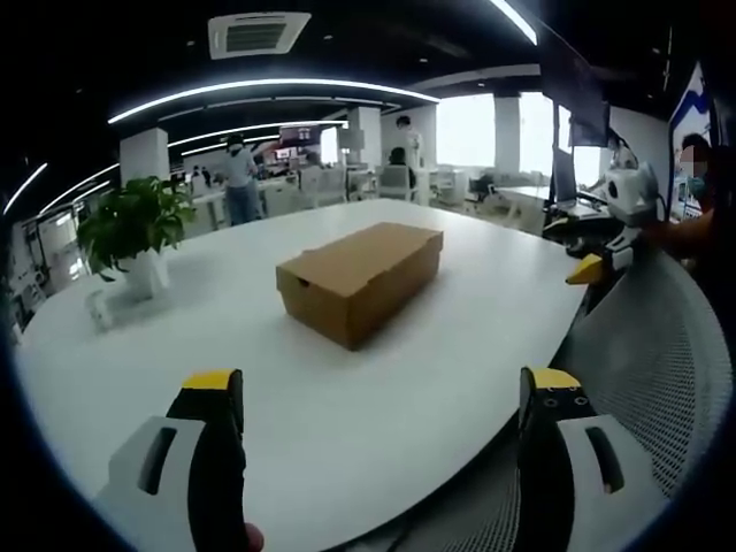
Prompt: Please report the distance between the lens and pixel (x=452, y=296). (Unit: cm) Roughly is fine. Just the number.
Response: 44

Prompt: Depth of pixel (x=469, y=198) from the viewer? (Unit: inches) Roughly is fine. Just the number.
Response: 180

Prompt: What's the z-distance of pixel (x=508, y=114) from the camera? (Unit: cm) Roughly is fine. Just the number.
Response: 382

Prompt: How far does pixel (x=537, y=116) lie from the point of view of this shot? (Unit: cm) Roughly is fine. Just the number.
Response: 337

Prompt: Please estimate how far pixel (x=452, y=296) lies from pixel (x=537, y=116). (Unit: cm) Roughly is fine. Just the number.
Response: 518

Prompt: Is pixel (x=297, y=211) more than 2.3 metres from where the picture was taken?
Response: Yes

